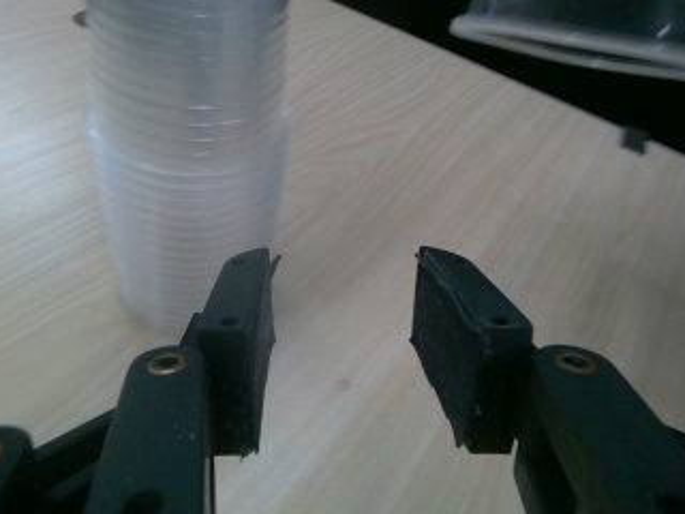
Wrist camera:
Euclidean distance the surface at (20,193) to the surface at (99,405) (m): 0.138
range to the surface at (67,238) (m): 0.223
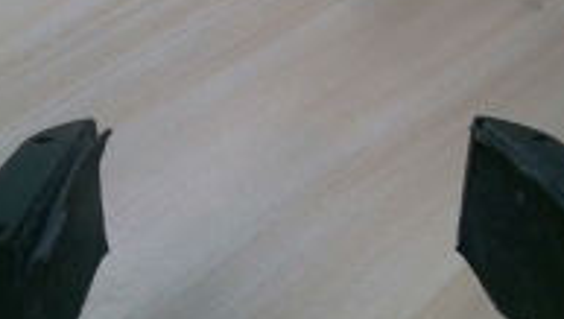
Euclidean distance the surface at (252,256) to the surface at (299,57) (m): 0.065
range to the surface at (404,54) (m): 0.201
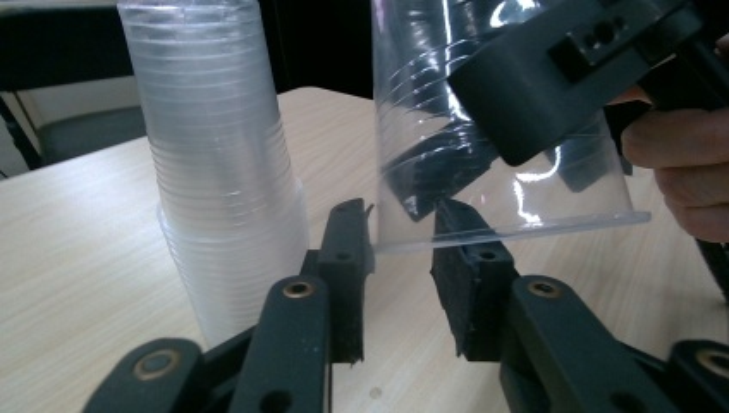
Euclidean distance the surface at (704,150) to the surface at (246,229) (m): 0.179
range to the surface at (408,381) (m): 0.205
